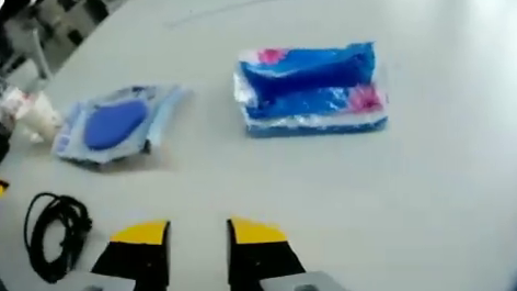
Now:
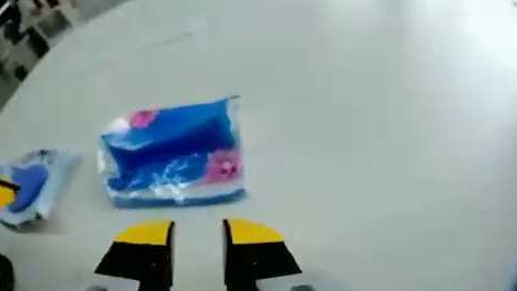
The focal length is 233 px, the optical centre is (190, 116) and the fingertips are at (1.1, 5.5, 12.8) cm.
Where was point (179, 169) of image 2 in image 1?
[321, 99]
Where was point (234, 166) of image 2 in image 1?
[376, 99]
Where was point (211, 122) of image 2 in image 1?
[357, 56]
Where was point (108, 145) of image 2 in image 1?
[247, 72]
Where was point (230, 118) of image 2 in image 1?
[375, 54]
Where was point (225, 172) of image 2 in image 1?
[366, 105]
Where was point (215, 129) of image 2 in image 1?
[359, 63]
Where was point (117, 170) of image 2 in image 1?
[255, 99]
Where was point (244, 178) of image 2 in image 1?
[386, 110]
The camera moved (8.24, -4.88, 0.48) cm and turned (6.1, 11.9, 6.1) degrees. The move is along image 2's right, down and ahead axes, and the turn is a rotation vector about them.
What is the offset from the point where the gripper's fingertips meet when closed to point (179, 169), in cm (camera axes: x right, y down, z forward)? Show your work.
Match in image 1: (321, 99)
Lens distortion: too large to triangulate
Depth by eye ~ 19.2 cm
Right of the camera = (x - centre x) * depth / focal length = (179 - 190) * 19.2 / 233 = -0.9 cm
Down from the camera = (y - centre y) * depth / focal length = (169 - 116) * 19.2 / 233 = 4.4 cm
From the fingertips = (right, down, depth) - fingertips = (-0.9, 4.4, 19.2) - (1.1, 5.5, 12.8) = (-2.0, -1.1, 6.4) cm
Between the fingers? no
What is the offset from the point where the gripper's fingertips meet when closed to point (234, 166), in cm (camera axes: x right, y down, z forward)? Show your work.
Match in image 1: (376, 99)
Lens distortion: too large to triangulate
Depth by eye ~ 17.5 cm
Right of the camera ~ 3.5 cm
Down from the camera ~ 3.9 cm
From the fingertips = (right, down, depth) - fingertips = (3.5, 3.9, 17.5) - (1.1, 5.5, 12.8) = (2.4, -1.6, 4.7) cm
Between the fingers? no
